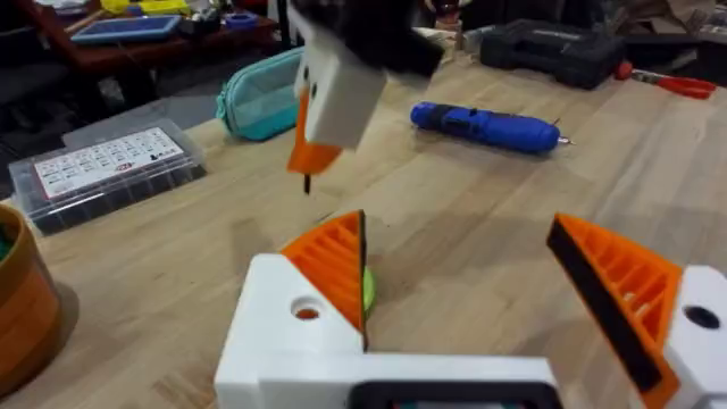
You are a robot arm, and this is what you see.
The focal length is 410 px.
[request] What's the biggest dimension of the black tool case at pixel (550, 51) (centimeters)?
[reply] Approx. 26.0 centimeters.
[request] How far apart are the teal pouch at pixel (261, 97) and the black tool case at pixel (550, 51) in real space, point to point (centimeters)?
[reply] Approx. 54.1 centimeters.
